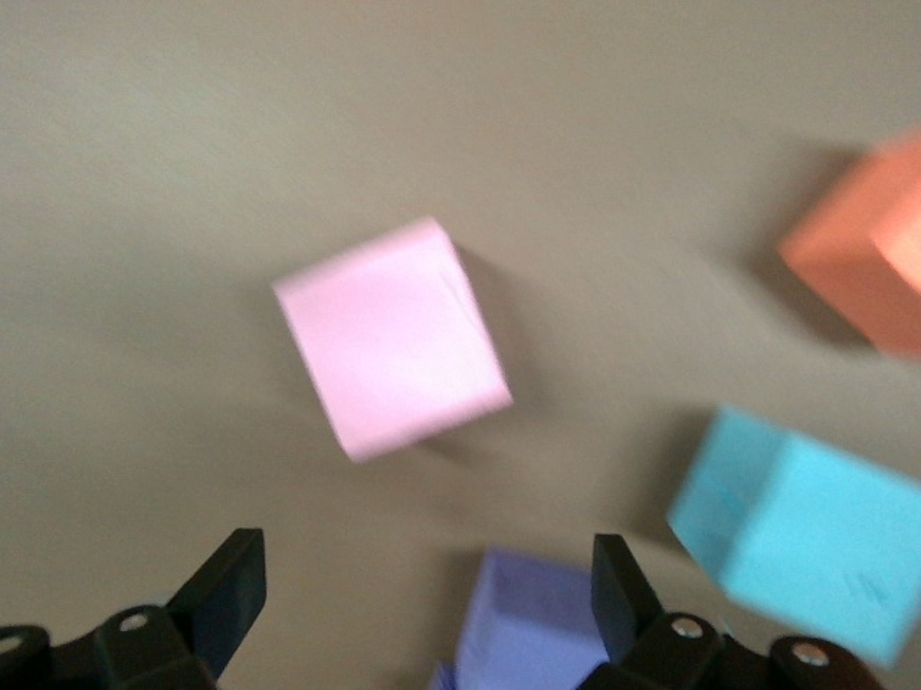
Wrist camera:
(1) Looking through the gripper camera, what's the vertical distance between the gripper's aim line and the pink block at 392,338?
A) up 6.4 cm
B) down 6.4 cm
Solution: A) up 6.4 cm
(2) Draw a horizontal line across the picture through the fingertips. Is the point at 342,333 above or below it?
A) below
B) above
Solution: B) above
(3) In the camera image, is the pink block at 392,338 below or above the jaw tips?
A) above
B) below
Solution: A) above
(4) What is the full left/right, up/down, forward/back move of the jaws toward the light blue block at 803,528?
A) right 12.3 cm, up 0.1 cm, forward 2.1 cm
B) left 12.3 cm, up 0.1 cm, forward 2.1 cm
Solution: A) right 12.3 cm, up 0.1 cm, forward 2.1 cm
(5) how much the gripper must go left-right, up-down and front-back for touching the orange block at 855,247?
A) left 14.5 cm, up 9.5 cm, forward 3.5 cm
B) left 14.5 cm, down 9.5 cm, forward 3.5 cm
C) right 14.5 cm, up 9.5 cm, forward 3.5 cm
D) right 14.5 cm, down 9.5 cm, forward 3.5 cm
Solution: C) right 14.5 cm, up 9.5 cm, forward 3.5 cm
